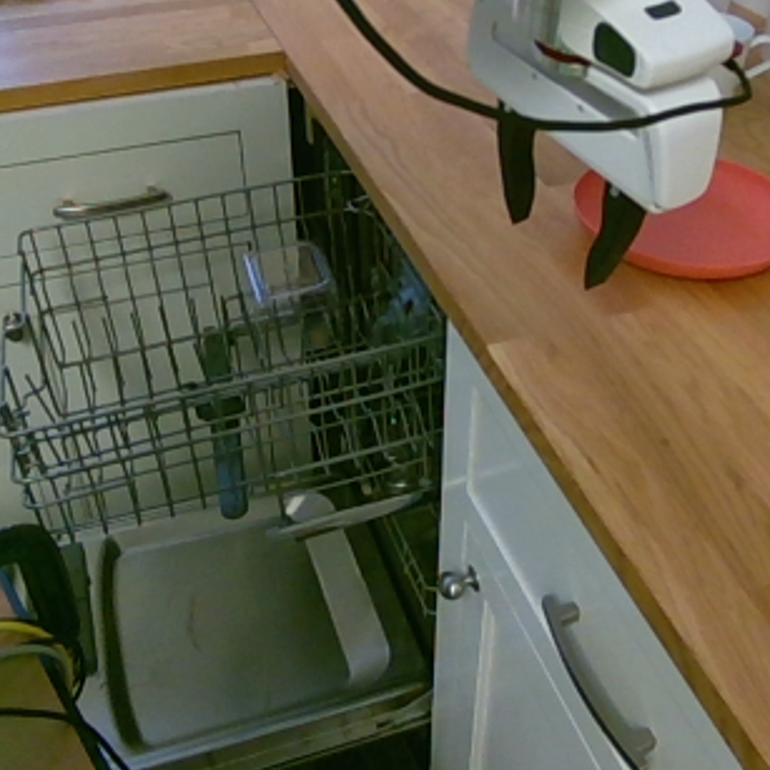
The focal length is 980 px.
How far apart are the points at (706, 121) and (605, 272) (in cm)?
14.3
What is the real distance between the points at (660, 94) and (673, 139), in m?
0.025
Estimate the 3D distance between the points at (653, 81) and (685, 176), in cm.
6.5
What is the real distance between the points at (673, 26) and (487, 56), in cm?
16.0
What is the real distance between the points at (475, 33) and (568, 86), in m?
0.095
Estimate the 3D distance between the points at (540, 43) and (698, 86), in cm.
9.8
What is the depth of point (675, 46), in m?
0.504
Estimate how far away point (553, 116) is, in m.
0.607
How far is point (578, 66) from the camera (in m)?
0.562
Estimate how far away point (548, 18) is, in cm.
54.1
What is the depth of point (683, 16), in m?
0.519
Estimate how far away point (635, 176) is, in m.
0.557
